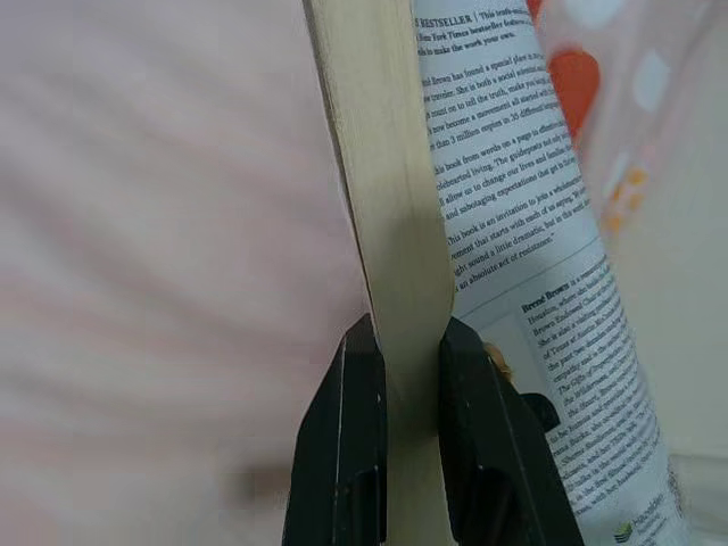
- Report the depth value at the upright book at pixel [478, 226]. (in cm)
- 12.2 cm
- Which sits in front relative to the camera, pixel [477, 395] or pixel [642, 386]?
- pixel [477, 395]
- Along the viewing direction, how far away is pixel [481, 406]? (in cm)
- 7.5 cm
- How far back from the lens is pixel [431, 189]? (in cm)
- 9.0 cm
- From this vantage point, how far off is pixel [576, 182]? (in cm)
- 13.4 cm
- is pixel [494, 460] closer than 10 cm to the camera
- yes
